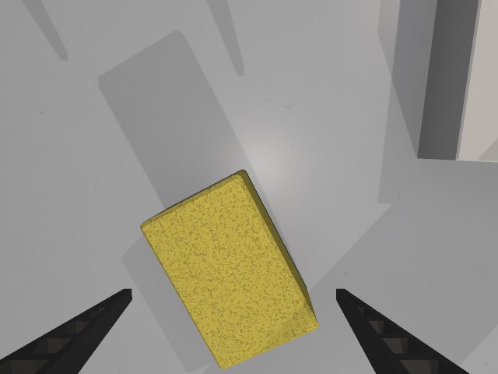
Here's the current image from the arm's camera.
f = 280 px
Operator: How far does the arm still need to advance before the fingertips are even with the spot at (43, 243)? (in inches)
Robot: 2.5 in
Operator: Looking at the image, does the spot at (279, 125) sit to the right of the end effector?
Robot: Yes
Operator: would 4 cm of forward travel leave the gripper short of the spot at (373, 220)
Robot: Yes
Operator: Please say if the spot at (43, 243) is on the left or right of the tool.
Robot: Left
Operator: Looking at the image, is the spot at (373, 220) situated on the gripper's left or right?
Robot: Right
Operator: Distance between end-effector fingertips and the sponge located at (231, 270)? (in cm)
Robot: 1.7 cm
